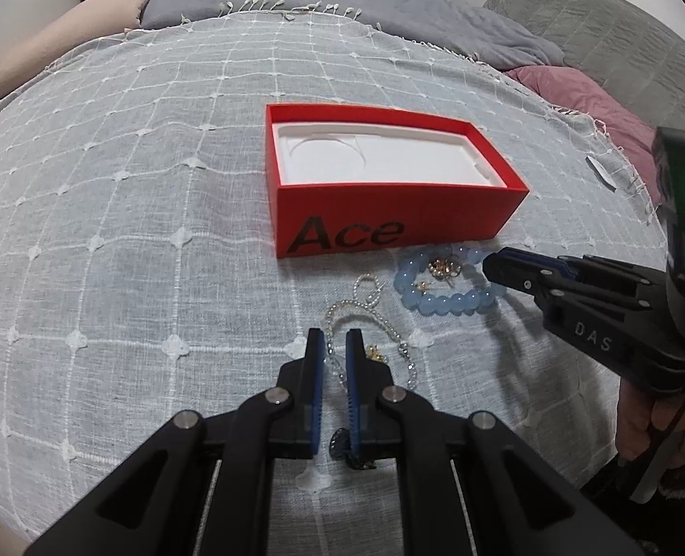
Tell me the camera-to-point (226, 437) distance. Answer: Roughly 64 mm
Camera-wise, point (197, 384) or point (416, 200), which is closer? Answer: Point (197, 384)
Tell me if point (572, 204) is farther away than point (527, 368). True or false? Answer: True
